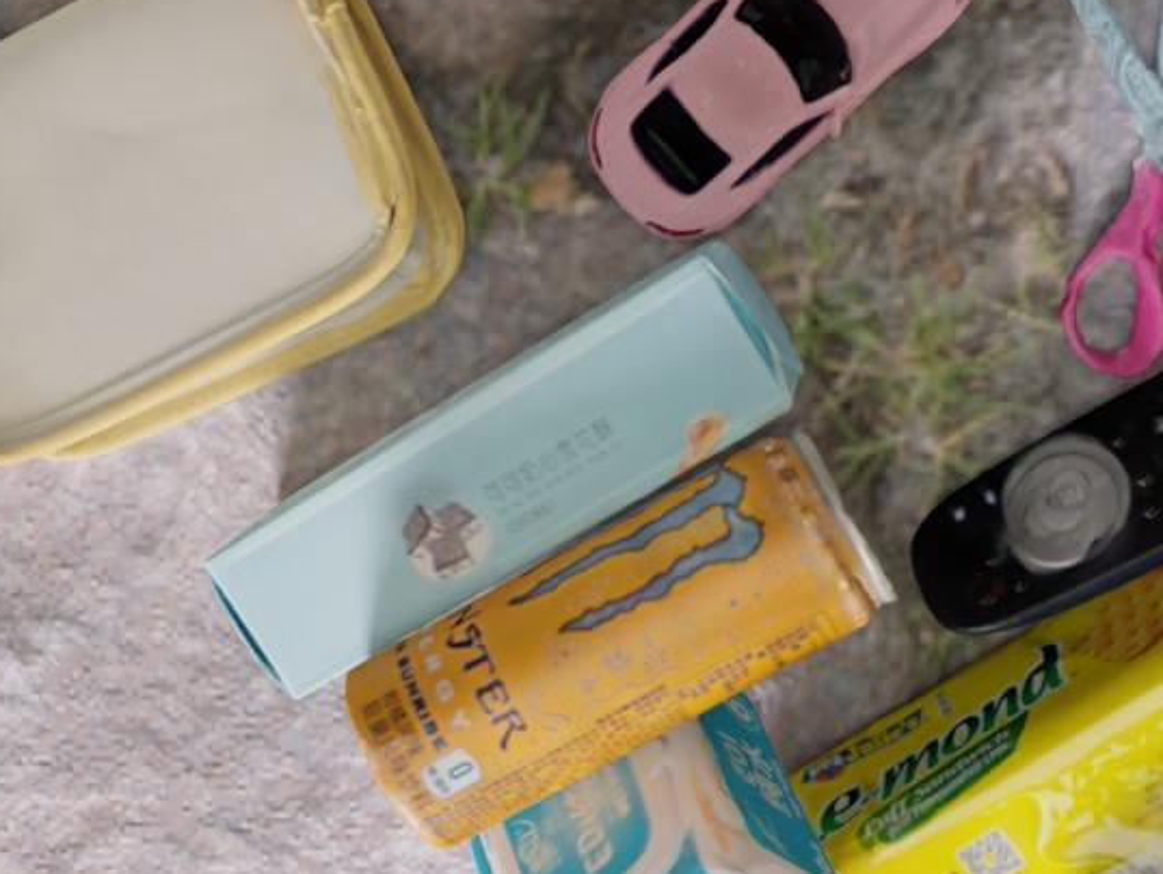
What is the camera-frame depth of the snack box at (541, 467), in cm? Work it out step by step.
Edges: (242, 630), (776, 311)
Physical size across the view ~ 18.2 cm
Size in the image = sqrt((776 - 242)**2 + (630 - 311)**2) = 622 px
Focal length ~ 1980 px
Distance from the camera = focal length * physical size / size in the image = 1980 * 18.2 / 622 = 57.9 cm
